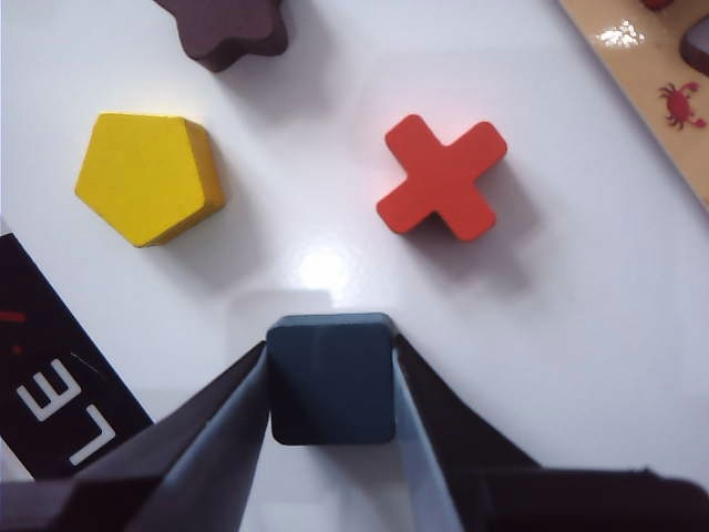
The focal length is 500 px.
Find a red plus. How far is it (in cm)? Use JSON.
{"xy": [441, 172], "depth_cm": 12.0}
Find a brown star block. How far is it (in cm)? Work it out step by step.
Pixel: (219, 30)
Edge pixels: (180, 36), (286, 36)
Apparent size = 286 - 180 = 106 px
Actual size ≈ 2.6 cm
Distance from the camera = focal length * actual size / apparent size = 500 * 2.6 / 106 = 12.3 cm
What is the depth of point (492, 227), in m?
0.133
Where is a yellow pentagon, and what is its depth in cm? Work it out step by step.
Pixel: (149, 180)
Edge pixels: (146, 244), (155, 116)
Apparent size = sqrt((155 - 146)^2 + (244 - 116)^2) = 128 px
Actual size ≈ 3.3 cm
Distance from the camera = focal length * actual size / apparent size = 500 * 3.3 / 128 = 12.9 cm
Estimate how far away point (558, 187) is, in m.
0.130
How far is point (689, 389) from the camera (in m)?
0.133
